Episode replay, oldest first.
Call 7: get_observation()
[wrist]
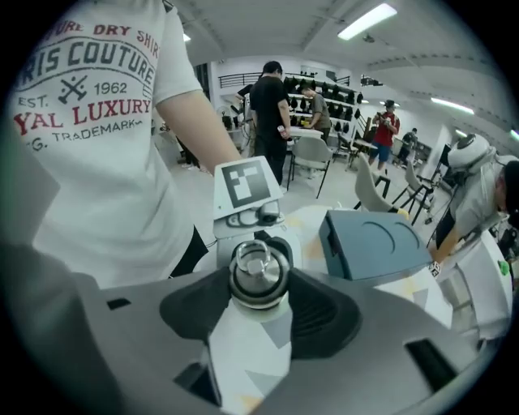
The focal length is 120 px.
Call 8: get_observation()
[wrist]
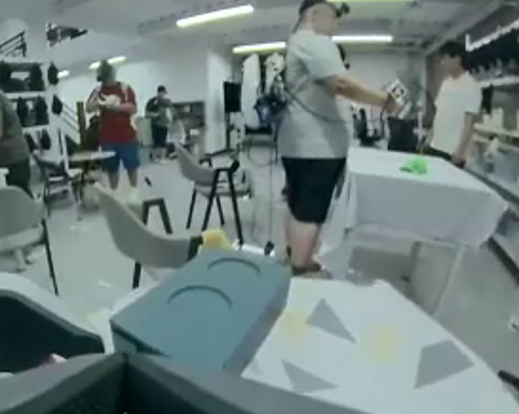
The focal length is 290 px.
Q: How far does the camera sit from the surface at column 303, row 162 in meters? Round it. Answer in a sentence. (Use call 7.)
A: The surface at column 303, row 162 sits about 1.37m away.
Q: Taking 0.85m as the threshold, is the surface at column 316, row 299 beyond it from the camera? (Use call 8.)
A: no
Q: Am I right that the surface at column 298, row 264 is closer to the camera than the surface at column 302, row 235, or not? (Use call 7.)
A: yes
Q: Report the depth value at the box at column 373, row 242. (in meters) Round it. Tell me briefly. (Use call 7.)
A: Roughly 0.17m.
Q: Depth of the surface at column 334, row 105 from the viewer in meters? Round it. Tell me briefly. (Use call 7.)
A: 2.09m from the camera.
